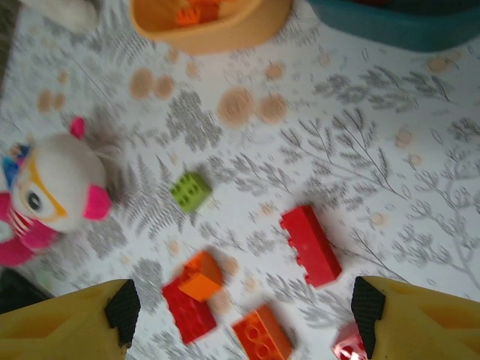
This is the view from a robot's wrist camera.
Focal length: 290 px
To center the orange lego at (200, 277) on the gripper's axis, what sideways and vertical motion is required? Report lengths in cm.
left 3.9 centimeters, down 12.8 centimeters

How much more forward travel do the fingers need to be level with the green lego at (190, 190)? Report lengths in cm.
19.7 centimeters

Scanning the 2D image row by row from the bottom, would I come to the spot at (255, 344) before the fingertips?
yes

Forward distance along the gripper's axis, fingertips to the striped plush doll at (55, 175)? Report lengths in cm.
22.0 centimeters

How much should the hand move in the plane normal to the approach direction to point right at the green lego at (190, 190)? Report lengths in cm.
left 5.2 centimeters, down 6.5 centimeters

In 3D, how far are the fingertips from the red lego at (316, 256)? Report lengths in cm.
14.6 centimeters

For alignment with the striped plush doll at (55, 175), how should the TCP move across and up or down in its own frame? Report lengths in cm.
left 20.2 centimeters, down 5.8 centimeters

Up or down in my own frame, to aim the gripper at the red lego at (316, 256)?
down

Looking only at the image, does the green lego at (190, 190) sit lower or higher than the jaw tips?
higher

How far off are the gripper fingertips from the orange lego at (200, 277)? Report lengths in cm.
19.4 centimeters

